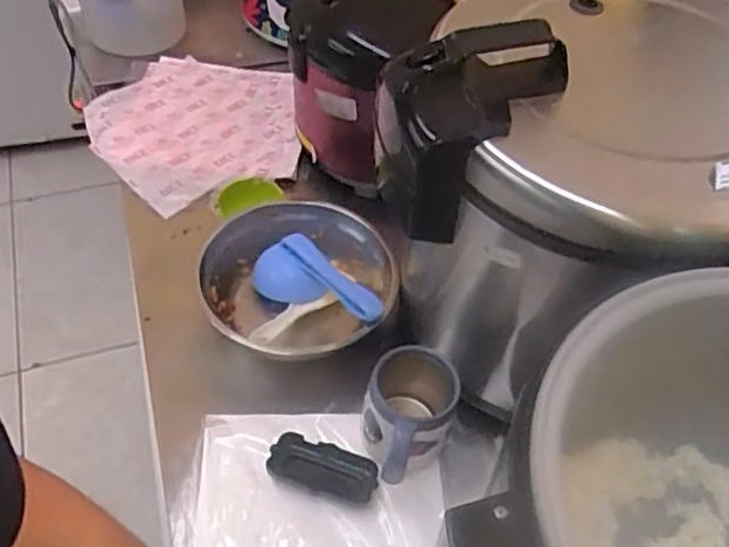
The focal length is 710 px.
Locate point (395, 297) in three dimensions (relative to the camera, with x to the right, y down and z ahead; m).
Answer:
(0.036, 0.028, 0.835)

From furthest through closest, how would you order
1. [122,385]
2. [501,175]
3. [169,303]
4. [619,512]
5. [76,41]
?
[122,385], [76,41], [169,303], [619,512], [501,175]

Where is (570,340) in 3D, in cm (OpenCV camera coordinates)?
(13.8, 4.5, 47.5)

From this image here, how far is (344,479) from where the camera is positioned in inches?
28.89

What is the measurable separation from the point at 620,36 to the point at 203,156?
62.3cm

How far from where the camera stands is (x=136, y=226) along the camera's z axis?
101.3 centimetres

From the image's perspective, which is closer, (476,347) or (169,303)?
(476,347)

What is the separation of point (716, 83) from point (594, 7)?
183mm

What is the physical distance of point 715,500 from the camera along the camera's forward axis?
0.64 m

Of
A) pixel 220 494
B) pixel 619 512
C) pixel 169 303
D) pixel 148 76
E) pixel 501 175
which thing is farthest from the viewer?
pixel 148 76

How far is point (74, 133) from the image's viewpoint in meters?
2.36

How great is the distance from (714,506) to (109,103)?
1020 millimetres

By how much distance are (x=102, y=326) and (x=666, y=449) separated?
63.78 inches

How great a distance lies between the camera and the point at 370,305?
2.685ft

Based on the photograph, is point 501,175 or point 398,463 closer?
point 501,175

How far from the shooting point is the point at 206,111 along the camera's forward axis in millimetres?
1154

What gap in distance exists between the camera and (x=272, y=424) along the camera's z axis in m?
0.79

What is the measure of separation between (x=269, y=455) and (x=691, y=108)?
2.005 ft

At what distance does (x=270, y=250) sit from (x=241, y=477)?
0.965ft

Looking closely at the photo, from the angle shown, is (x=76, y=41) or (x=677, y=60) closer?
(x=677, y=60)

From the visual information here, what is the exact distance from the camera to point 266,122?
1.14 metres

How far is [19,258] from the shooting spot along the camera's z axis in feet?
6.85

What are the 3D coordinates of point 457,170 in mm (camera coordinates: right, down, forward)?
(76, -85, 586)
